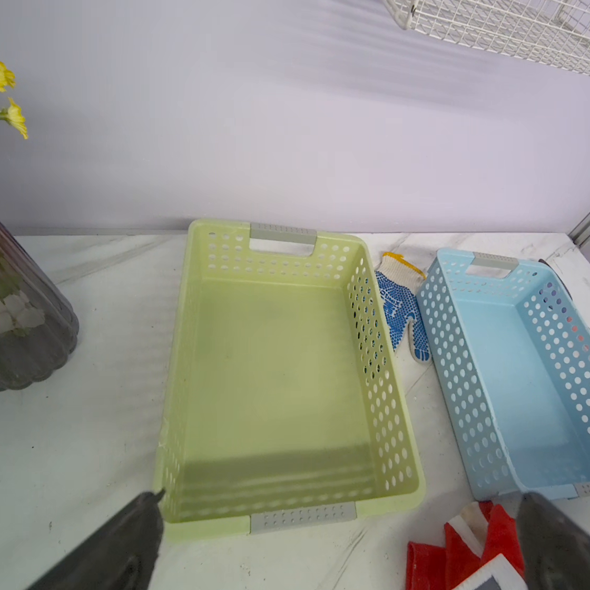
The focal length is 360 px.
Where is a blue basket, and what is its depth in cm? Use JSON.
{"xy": [550, 433], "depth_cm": 46.9}
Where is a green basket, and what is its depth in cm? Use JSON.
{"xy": [286, 440], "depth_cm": 36.7}
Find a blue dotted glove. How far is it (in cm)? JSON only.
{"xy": [399, 275], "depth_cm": 54.5}
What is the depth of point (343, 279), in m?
0.49
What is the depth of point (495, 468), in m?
0.35
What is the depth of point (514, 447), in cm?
44.0
